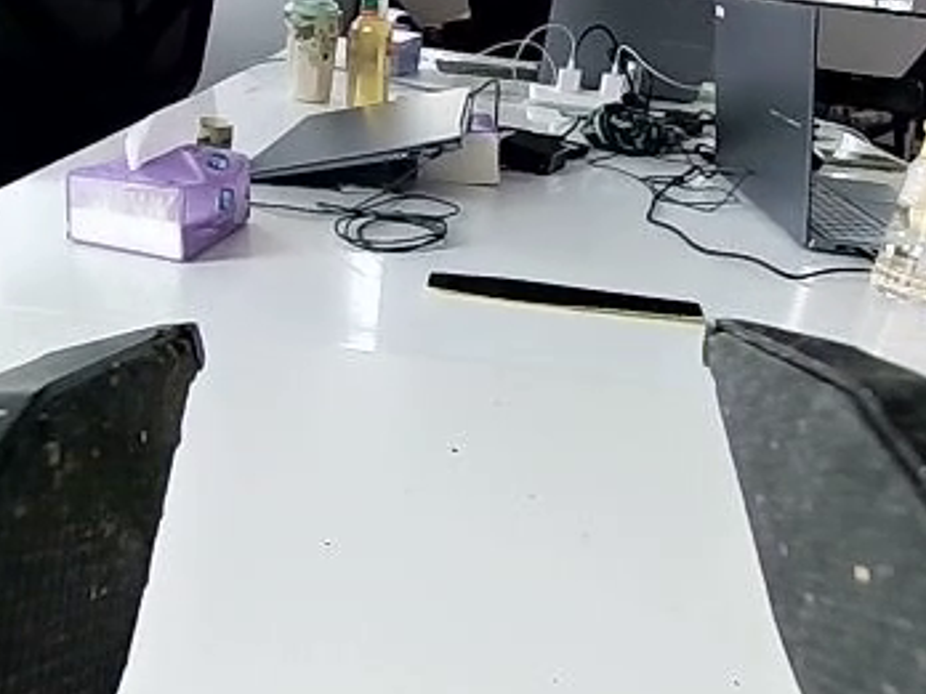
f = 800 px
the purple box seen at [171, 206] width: 7cm
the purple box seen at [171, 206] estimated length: 14cm
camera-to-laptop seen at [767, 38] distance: 85cm
